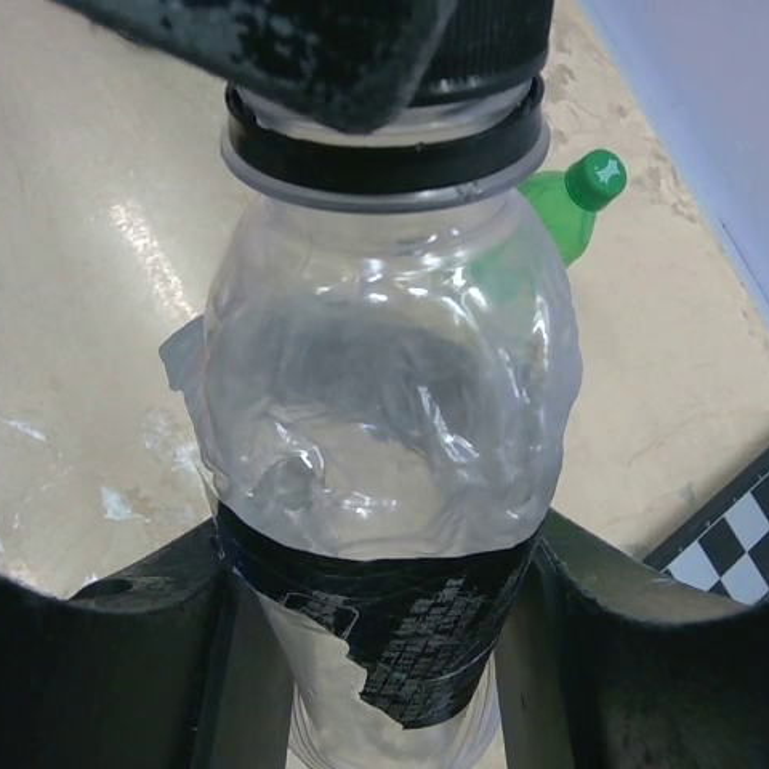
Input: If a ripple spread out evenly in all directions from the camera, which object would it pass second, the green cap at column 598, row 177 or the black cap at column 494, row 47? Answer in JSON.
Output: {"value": "the green cap"}
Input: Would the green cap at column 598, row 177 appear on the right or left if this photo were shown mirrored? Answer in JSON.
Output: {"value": "left"}
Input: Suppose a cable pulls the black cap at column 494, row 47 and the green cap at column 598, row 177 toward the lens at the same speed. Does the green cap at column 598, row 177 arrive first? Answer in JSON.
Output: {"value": "no"}
